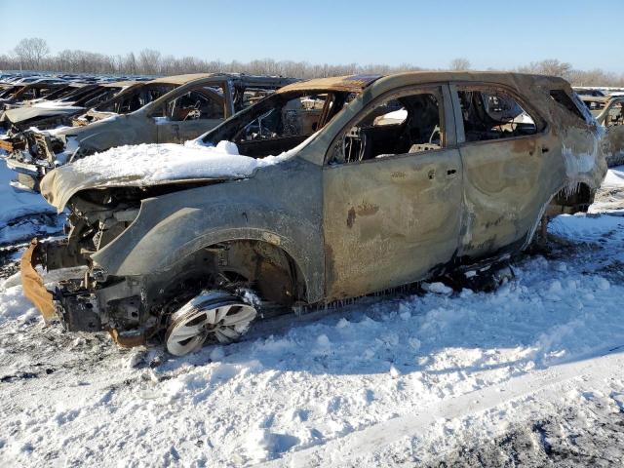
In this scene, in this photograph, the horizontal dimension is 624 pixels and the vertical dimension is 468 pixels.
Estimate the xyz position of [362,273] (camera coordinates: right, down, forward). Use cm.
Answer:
(37, 29, 386)

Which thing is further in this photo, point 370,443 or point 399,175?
point 399,175

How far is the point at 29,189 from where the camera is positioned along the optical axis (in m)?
7.36

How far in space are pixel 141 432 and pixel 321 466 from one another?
987 mm

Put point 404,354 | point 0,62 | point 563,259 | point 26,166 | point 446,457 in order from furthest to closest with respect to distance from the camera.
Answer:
point 0,62 > point 26,166 > point 563,259 > point 404,354 > point 446,457

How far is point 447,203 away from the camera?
13.4 feet

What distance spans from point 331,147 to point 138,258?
147 cm

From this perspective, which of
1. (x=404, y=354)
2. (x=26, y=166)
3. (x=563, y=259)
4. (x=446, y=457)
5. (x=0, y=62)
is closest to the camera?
(x=446, y=457)

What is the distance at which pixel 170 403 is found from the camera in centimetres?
309

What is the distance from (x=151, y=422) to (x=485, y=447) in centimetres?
179

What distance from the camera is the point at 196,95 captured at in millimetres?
8781

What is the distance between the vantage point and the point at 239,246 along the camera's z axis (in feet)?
12.0

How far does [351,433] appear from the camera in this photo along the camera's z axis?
111 inches

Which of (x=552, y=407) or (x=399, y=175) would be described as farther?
(x=399, y=175)

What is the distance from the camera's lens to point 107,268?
308 centimetres

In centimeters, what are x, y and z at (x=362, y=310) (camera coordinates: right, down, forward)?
(40, 61, 426)

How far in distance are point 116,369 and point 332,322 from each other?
1.57 metres

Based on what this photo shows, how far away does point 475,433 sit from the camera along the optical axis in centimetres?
283

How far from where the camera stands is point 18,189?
316 inches

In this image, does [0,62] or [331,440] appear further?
[0,62]

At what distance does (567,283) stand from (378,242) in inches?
77.2

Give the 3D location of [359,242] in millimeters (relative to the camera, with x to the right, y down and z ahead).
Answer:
(336, 59, 3766)

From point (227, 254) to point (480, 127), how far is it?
141 inches
